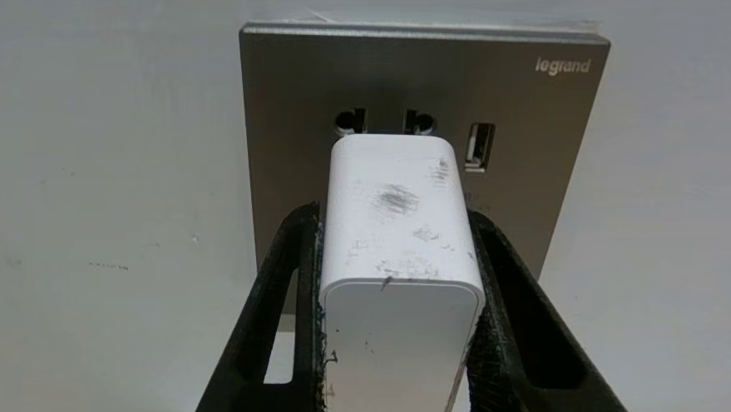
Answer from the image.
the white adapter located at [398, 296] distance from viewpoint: 3.7 in
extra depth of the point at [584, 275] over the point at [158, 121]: 1.0 in
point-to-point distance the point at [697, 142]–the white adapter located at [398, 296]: 4.0 in
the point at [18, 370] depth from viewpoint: 7.3 in
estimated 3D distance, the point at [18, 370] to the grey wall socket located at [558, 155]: 7.7 in
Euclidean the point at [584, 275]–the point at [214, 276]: 4.5 in
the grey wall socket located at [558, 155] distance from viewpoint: 5.5 in
